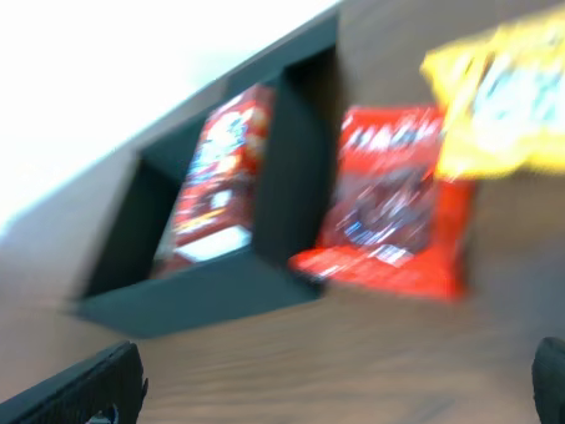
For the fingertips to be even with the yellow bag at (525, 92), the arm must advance 19 centimeters.
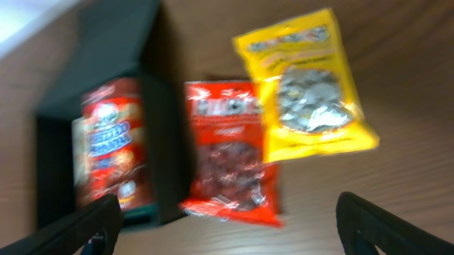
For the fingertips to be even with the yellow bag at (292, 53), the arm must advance 19 centimeters.
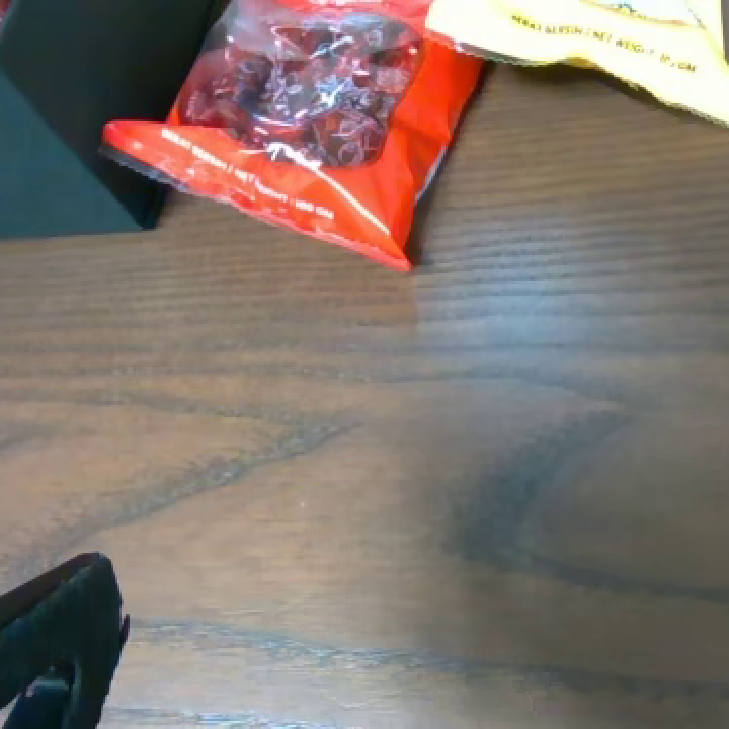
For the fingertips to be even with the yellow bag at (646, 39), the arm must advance 16 centimeters.
